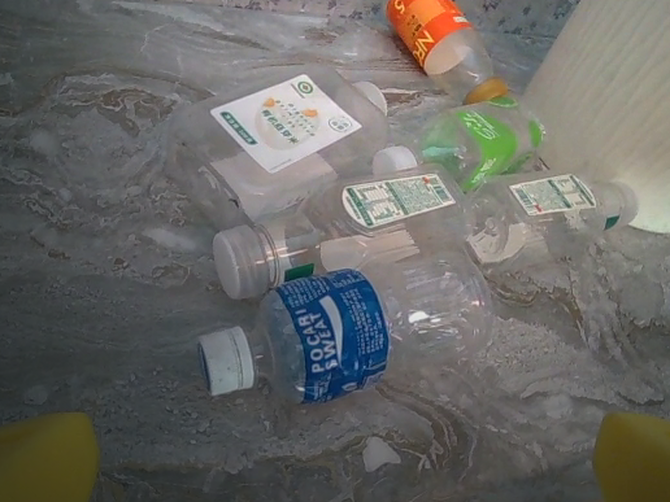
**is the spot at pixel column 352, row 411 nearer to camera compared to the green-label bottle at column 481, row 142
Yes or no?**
Yes.

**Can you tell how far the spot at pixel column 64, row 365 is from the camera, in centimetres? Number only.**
26.1

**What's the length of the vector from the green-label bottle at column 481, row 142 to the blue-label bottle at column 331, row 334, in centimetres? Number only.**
20.8

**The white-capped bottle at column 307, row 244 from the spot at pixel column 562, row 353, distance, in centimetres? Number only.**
20.4

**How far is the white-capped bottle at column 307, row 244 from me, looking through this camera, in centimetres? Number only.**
29.2

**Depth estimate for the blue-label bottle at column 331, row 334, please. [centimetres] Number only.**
24.5

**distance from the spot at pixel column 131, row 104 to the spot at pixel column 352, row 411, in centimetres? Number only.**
26.9

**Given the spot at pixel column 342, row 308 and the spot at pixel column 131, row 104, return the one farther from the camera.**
spot at pixel column 131, row 104

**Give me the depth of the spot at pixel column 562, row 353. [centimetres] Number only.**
35.8

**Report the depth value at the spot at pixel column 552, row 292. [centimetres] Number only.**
38.9

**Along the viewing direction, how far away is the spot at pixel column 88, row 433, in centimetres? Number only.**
9.3

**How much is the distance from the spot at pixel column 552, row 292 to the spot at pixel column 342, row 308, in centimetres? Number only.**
21.2

